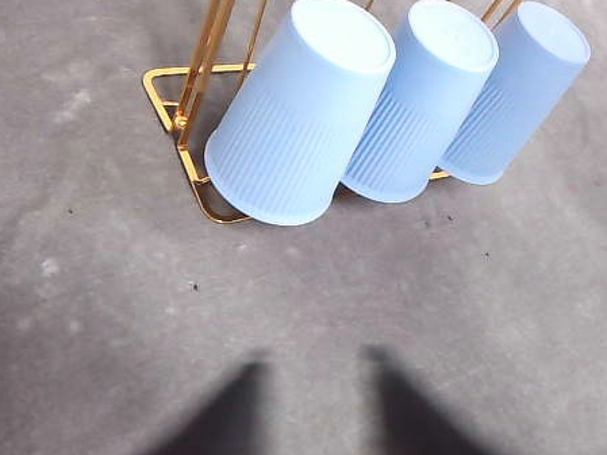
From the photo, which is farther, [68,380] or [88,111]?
[88,111]

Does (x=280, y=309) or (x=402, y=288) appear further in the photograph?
(x=402, y=288)

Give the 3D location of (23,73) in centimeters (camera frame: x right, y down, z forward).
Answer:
(-17.6, -9.7, 39.2)

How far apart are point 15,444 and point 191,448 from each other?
0.24m

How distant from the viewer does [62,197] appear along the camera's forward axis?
0.36 meters

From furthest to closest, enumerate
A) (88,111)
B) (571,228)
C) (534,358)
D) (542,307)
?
(571,228), (542,307), (534,358), (88,111)

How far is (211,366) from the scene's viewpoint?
33.9 cm

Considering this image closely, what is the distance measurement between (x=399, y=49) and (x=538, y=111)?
0.393ft

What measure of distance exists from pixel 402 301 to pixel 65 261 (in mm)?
212

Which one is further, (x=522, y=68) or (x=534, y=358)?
(x=534, y=358)

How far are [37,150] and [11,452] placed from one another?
0.17 metres

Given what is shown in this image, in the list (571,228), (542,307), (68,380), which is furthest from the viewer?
(571,228)

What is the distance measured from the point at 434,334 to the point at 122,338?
0.658 feet

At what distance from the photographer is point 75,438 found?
296 mm

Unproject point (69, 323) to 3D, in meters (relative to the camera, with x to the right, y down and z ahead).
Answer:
(-0.121, 0.050, 0.323)

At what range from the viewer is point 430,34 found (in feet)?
1.07

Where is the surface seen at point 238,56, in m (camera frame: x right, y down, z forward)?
(-0.050, -0.134, 0.478)

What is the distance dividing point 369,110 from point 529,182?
275mm

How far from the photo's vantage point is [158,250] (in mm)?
364

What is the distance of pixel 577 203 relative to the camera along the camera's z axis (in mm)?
547

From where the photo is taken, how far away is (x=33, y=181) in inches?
14.02

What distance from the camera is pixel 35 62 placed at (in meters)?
0.40

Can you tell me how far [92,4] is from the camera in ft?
1.46
